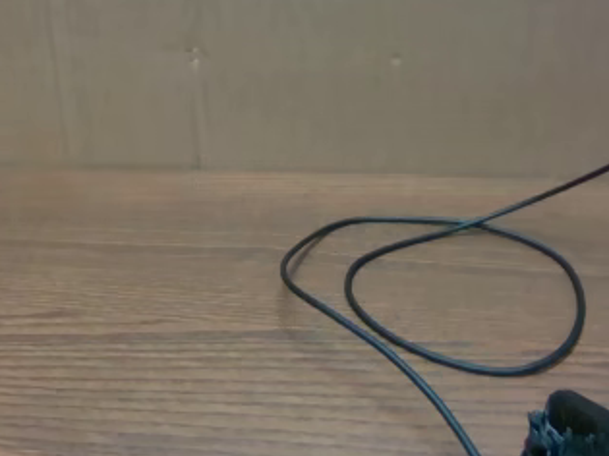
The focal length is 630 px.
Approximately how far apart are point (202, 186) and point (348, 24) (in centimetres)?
20.5

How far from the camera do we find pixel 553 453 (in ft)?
0.32

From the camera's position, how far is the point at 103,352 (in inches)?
15.33

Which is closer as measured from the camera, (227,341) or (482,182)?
(227,341)

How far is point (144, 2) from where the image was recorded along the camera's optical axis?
0.57 m

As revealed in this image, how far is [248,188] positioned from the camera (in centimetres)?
59.9

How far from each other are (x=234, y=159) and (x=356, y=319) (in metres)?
0.27

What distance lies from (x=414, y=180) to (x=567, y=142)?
141 millimetres

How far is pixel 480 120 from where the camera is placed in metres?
0.60

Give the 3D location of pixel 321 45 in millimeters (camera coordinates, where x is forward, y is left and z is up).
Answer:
(579, -15, 170)

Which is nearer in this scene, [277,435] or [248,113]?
[277,435]

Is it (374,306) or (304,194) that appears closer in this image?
(374,306)

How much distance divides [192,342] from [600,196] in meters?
0.39

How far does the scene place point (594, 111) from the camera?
58.5 cm

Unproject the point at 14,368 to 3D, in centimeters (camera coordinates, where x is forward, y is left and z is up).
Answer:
(37.5, 17.9, -8.7)

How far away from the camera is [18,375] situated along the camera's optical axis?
0.37 metres

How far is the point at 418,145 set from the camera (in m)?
0.61
